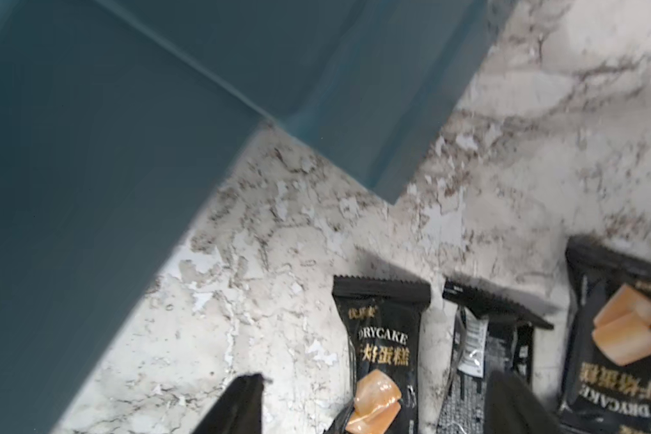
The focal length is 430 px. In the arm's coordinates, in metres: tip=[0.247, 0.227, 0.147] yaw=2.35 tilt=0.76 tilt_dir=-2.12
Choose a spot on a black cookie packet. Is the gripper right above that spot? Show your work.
Black cookie packet: at (626, 294)
Going straight down, the gripper lands at: (423, 339)
Offset right in the picture ≈ 0.095 m
Offset up in the picture ≈ 0.021 m
Picture right, in the arm's axes = (cos(yaw), sin(yaw)) = (cos(2.35), sin(2.35)) = (-0.703, 0.711)
Picture up, in the arm's axes = (-sin(yaw), cos(yaw)) = (-0.711, -0.703)
Move = offset right · picture right + offset up · picture up = 0.095 · (-0.703, 0.711) + 0.021 · (-0.711, -0.703) = (-0.082, 0.053) m
Goal = tip + move = (0.247, 0.227) + (-0.082, 0.053) = (0.165, 0.280) m
Length of the move = √((-0.082)² + 0.053²) = 0.098 m
Lined up (within 0.02 m)? 0.098 ≥ 0.02, so no
